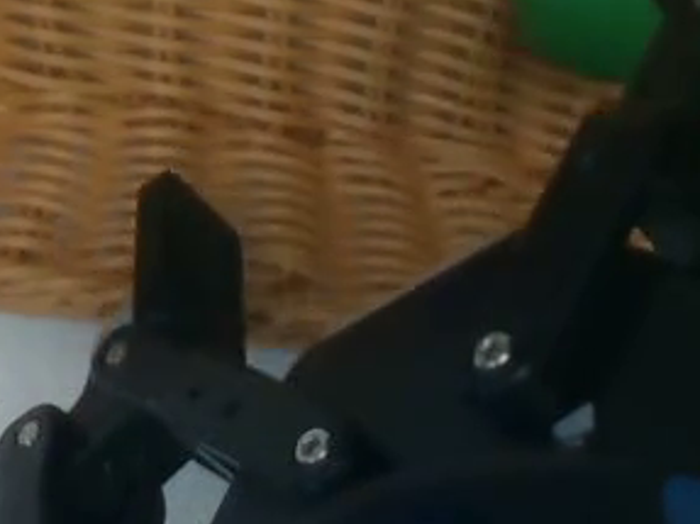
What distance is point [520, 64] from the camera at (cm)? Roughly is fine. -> 34 centimetres
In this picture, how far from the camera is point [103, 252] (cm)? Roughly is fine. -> 31 centimetres
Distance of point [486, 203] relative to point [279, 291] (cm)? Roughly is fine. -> 6 centimetres
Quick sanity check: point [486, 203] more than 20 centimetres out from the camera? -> yes
